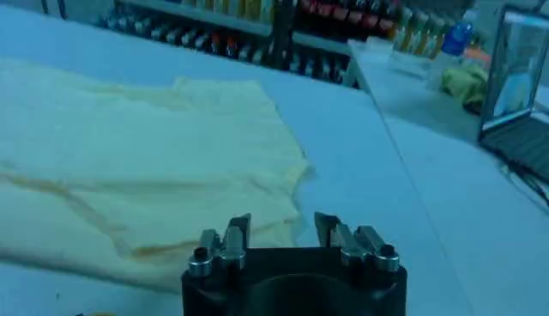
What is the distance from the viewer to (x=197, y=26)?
4.267 ft

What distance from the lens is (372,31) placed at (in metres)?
1.268

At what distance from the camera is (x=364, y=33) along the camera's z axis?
4.164 feet
